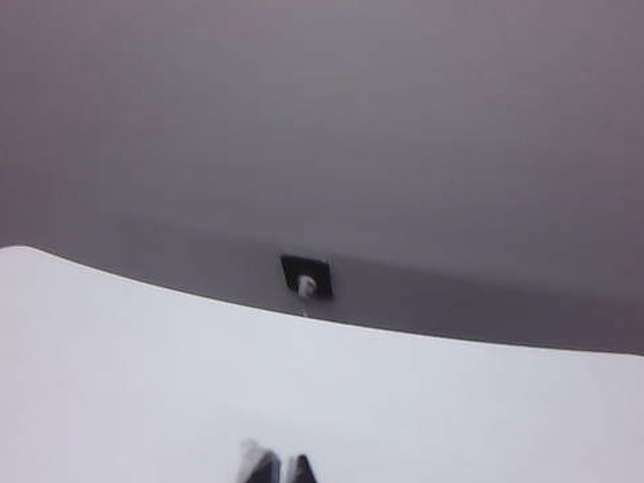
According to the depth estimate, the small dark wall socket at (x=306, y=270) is 1039 millimetres from the camera.
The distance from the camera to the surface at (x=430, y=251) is 908 millimetres.
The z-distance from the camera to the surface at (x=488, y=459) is 440 millimetres.
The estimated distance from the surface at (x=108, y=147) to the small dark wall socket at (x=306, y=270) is 388 millimetres.
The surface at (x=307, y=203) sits 939 millimetres from the camera.
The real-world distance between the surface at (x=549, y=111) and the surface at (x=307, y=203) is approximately 387 millimetres.
